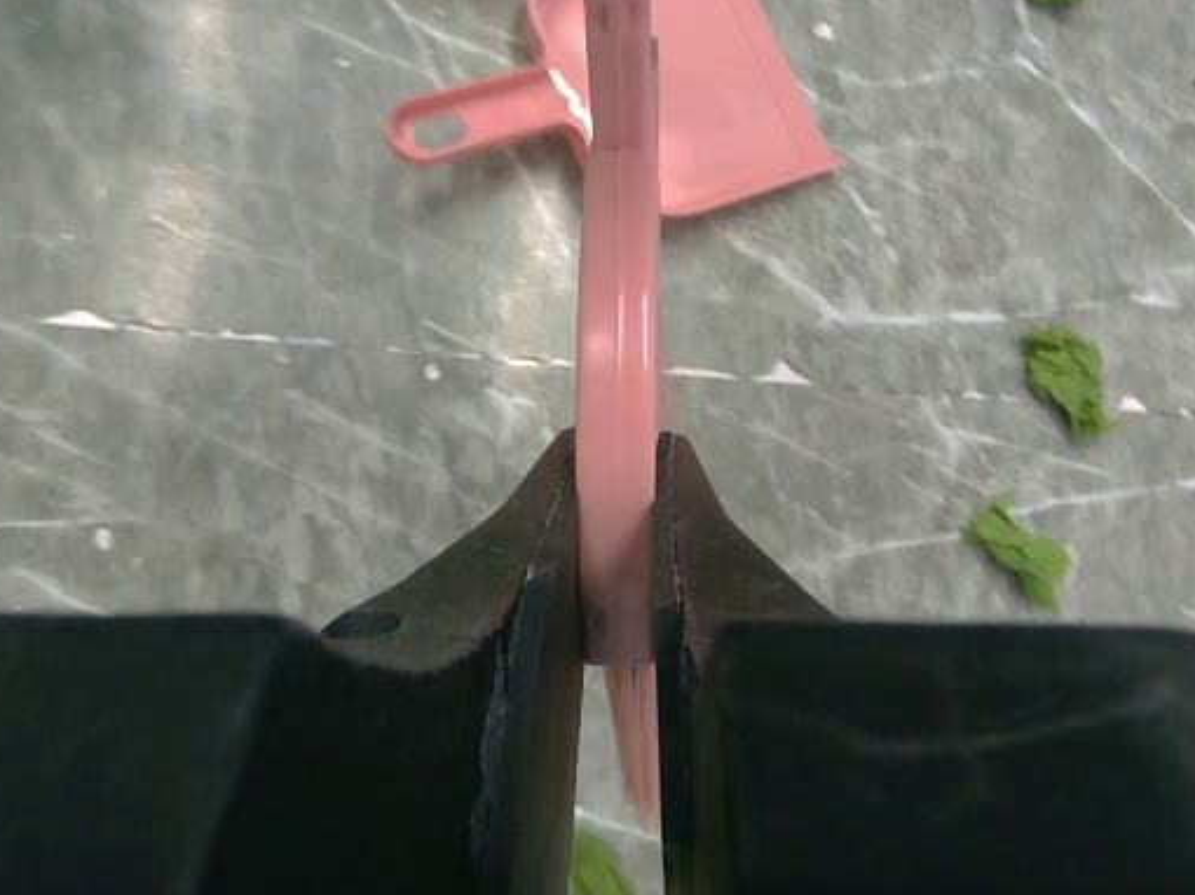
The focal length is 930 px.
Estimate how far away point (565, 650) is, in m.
0.108
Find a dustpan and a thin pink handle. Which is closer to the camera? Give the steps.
Dustpan: pixel (741, 139), depth ≈ 44.5 cm
Thin pink handle: pixel (511, 106), depth ≈ 38.8 cm
Compare the depths: 38.8 < 44.5
Closer: thin pink handle
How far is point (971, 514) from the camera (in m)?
0.453
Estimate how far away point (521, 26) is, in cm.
42.8
